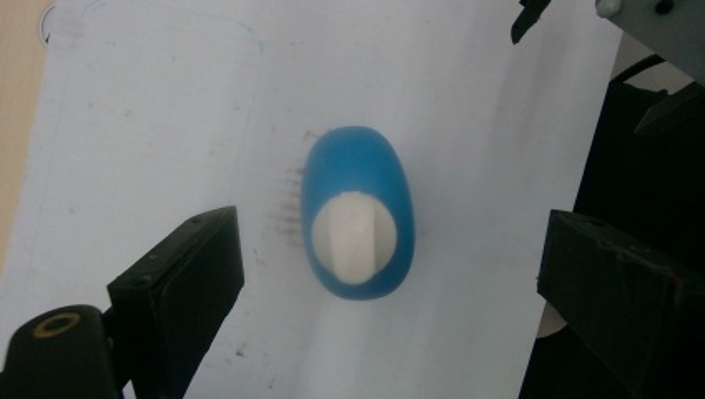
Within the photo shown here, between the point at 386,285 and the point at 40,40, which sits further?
the point at 40,40

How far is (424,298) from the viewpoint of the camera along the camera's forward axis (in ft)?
1.07

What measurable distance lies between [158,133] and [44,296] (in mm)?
198

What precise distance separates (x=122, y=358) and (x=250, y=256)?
27.5 centimetres

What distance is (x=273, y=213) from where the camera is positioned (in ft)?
1.08

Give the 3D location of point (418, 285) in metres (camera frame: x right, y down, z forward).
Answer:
(0.059, 0.077, 0.325)

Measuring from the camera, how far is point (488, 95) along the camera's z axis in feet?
1.03

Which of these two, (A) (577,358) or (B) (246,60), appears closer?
(B) (246,60)

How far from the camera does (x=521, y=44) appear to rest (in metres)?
0.31

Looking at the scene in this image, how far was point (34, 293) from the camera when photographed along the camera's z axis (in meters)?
0.35

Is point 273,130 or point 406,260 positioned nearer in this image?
point 406,260

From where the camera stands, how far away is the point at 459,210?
12.65 inches

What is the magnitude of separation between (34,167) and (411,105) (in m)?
0.36

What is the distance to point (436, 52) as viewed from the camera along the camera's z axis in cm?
31.6

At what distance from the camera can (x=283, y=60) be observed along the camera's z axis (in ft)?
1.06

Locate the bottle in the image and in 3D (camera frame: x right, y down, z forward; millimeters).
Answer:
(361, 210), at (3, 4, 134)

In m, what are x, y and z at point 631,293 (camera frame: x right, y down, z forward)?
(0.053, 0.018, 0.068)

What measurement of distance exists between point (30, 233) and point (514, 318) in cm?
46.3

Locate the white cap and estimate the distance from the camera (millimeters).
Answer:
[354,233], 131 millimeters
